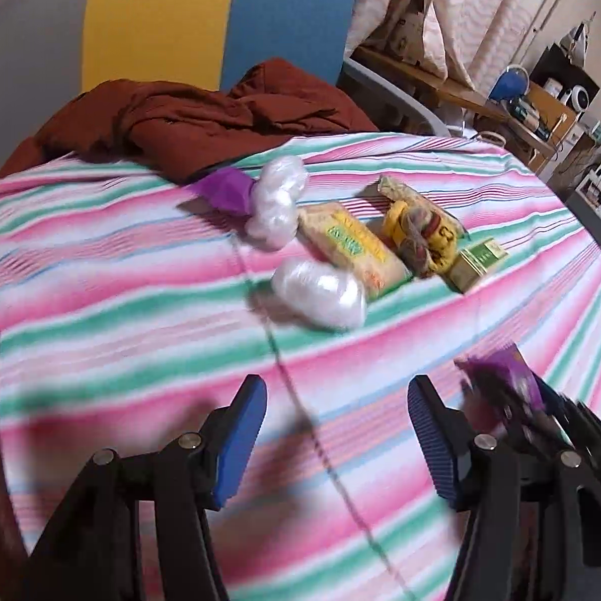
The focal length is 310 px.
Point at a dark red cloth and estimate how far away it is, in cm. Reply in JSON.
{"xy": [179, 129], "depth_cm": 22.5}
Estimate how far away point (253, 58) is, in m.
0.621
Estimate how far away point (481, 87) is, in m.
1.228
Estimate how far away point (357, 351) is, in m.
0.202
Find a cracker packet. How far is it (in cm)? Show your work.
Pixel: (330, 227)
Endpoints: (310, 205), (394, 289)
Apparent span = √((394 − 310)² + (289 − 205)²) = 119 px
Real span ≈ 9.6 cm
Distance = focal length × real span ÷ apparent span = 310 × 9.6 ÷ 119 = 25.0 cm
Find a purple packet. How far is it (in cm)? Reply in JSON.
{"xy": [227, 188], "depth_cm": 21.4}
